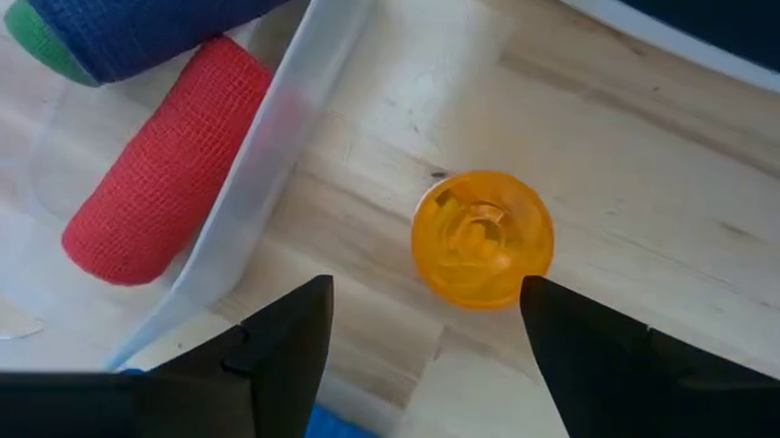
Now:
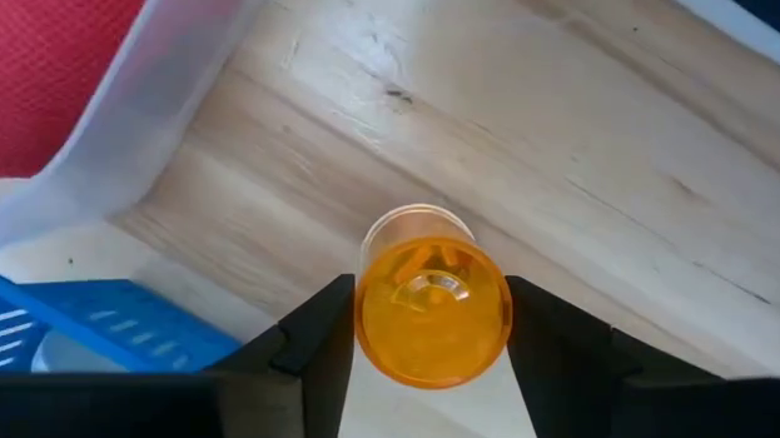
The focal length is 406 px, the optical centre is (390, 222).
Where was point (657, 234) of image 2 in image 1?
[713, 276]
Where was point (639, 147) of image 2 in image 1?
[678, 195]
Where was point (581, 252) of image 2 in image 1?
[636, 300]
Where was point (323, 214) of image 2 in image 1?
[387, 287]
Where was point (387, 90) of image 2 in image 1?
[431, 173]
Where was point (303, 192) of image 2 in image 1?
[368, 269]
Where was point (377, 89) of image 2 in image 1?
[423, 172]
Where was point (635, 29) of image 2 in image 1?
[655, 89]
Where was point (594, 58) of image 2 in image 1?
[619, 120]
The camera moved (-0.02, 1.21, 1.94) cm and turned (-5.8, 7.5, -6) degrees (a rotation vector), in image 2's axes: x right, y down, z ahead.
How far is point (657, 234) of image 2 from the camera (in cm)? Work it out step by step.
In image 1: (713, 276)
Lens distortion: small
Corrected for the turn = (713, 276) rotated by (5.8, -7.5, 6) degrees = (627, 259)
Parallax in x = 627 - 657 = -30 px
Pixels from centre = 627 - 390 = 237 px
Depth = (focal length * move right - pixels from centre * move ahead) / parallax = (406 * (-0.02) - 237 * 1.94) / (-30) = (-8.12 - 459.78) / (-30) = -467.9 / (-30) = 15.6 cm
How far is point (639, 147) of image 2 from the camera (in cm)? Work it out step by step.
In image 1: (678, 195)
Lens distortion: small
Corrected for the turn = (678, 195) rotated by (5.8, -7.5, 6) degrees = (610, 183)
Parallax in y = 183 - 147 = 36 px
Pixels from centre = 183 - 222 = -39 px
Depth = (focal length * move down - pixels from centre * move ahead) / parallax = (406 * 1.21 - (-39) * 1.94) / 36 = (491.26 - (-75.66)) / 36 = 566.92 / 36 = 15.7 cm
